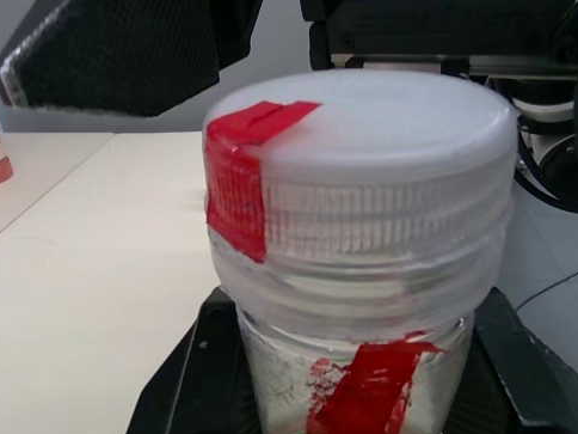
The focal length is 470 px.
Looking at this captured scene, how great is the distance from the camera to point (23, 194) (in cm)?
50.4

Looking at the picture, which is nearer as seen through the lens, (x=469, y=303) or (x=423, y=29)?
(x=469, y=303)

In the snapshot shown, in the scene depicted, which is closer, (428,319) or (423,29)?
(428,319)

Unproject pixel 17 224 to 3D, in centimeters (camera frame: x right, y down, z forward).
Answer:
(-25.8, 0.7, 44.8)

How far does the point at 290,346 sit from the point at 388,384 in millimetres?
13

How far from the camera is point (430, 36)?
0.335ft

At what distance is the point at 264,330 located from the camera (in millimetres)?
60

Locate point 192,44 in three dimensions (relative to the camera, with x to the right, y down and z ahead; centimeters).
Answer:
(-1.7, -3.1, 8.5)

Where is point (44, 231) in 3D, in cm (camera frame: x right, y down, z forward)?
(-22.5, 1.3, 43.5)

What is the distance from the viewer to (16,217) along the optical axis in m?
0.46

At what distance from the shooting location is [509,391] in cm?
5.6

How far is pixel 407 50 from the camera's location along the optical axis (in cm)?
10.6

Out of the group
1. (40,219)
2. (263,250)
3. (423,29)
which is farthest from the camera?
(40,219)

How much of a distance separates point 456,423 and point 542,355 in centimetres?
1.6

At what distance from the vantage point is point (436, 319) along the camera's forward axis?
0.06m

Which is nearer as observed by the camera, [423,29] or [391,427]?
[391,427]

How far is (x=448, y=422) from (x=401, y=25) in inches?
3.18

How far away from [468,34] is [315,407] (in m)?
0.08

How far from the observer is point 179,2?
0.08m

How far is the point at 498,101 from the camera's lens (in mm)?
63

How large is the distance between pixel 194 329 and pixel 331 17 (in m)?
0.08

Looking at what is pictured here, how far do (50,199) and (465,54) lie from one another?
1.596 ft

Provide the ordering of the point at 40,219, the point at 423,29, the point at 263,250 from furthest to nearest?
1. the point at 40,219
2. the point at 423,29
3. the point at 263,250
